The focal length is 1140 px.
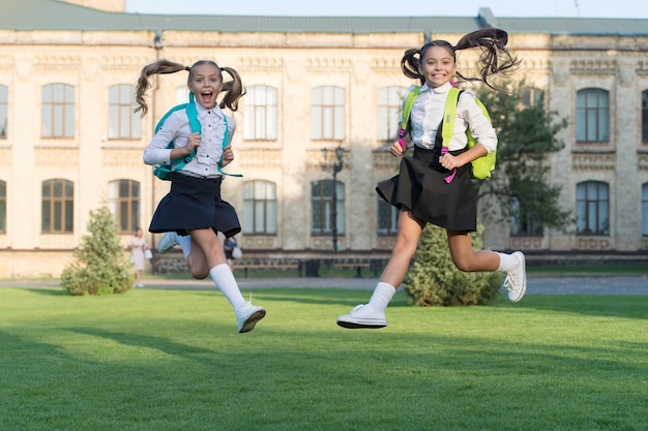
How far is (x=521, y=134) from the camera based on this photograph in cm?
4266

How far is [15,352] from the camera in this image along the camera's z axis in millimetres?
11523

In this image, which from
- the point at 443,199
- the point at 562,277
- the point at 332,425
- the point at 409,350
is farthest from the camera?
the point at 562,277

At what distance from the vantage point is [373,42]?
46.9 m

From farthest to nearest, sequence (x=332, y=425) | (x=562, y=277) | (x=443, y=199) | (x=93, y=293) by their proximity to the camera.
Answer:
(x=562, y=277) > (x=93, y=293) > (x=443, y=199) > (x=332, y=425)

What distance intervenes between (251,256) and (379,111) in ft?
26.4

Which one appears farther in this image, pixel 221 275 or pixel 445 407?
pixel 221 275

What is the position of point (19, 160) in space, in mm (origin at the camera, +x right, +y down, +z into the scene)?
(-12510, -2251, 46719)

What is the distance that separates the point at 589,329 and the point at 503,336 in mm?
1489

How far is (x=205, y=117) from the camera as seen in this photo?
9.37 meters

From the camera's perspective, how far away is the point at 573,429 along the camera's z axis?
21.0 feet

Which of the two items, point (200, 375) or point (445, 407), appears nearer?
point (445, 407)

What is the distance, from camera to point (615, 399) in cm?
747

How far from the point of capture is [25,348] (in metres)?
12.0

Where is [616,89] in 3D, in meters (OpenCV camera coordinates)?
(12.09, -5.22, 47.06)

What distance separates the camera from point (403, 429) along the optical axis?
6484 mm

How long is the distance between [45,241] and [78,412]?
4061cm

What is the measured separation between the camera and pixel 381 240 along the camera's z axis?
155ft

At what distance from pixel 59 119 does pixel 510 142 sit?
729 inches

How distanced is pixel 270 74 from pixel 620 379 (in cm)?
3948

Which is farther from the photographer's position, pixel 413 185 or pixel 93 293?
pixel 93 293

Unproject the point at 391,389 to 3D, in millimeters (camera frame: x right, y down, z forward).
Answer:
(483, 1240, 8117)

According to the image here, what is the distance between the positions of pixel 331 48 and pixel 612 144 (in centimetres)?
1231
